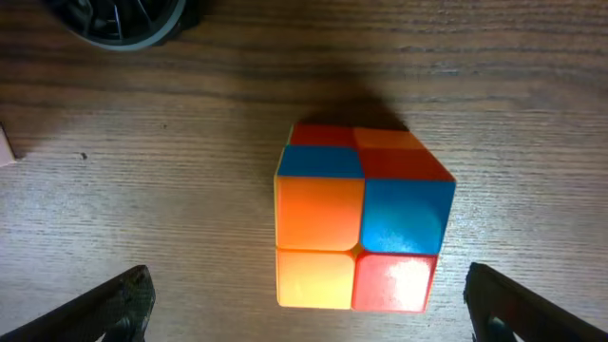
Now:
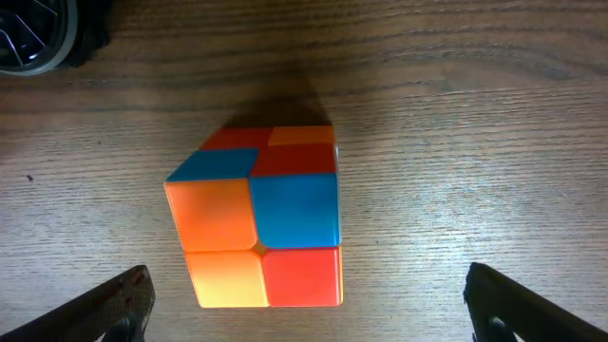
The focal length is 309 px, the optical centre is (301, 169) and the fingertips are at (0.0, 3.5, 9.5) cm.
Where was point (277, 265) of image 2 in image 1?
[371, 268]
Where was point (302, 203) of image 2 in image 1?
[413, 209]
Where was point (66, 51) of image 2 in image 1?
[167, 30]
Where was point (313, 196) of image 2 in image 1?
[426, 202]
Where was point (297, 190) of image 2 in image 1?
[412, 195]
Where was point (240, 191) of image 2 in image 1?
[355, 191]
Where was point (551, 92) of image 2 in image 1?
out of view
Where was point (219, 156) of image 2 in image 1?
[318, 153]
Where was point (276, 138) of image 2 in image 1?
[364, 139]
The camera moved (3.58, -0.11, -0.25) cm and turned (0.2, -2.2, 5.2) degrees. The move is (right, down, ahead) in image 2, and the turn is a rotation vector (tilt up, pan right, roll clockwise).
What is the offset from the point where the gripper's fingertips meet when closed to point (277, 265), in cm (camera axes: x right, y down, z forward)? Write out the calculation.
In image 1: (371, 268)
Lens distortion: small
Without the rotation = (371, 268) rotated by (-0.2, 2.2, -5.2) degrees = (393, 263)
Shift in x = 393 - 277 = 116 px
Pixels from centre = 393 - 301 = 92 px
Depth = (focal length · move right - pixels from centre · move ahead) / shift = (309 · 3.58 - 92 · (-0.25)) / 116 = (1106.22 - (-23)) / 116 = 1129.22 / 116 = 9.7 cm
Right of the camera = (x - centre x) · depth / focal length = (277 - 301) · 9.7 / 309 = -0.8 cm
Down from the camera = (y - centre y) · depth / focal length = (265 - 169) · 9.7 / 309 = 3.0 cm
From the fingertips = (right, down, depth) - fingertips = (-0.8, 3.0, 9.7) - (0.0, 3.5, 9.5) = (-0.8, -0.5, 0.2) cm
Between the fingers? yes
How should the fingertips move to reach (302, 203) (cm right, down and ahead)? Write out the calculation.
In image 1: (413, 209)
Lens distortion: small
Without the rotation = (413, 209) rotated by (-0.2, 2.2, -5.2) degrees = (430, 200)
Shift in x = 430 - 302 = 128 px
Pixels from centre = 430 - 301 = 129 px
Depth = (focal length · move right - pixels from centre · move ahead) / shift = (309 · 3.58 - 129 · (-0.25)) / 128 = (1106.22 - (-32.25)) / 128 = 1138.47 / 128 = 8.9 cm
Right of the camera = (x - centre x) · depth / focal length = (302 - 301) · 8.9 / 309 = 0.0 cm
Down from the camera = (y - centre y) · depth / focal length = (203 - 169) · 8.9 / 309 = 1.0 cm
From the fingertips = (right, down, depth) - fingertips = (0.0, 1.0, 8.9) - (0.0, 3.5, 9.5) = (0.0, -2.5, -0.6) cm
Between the fingers? no
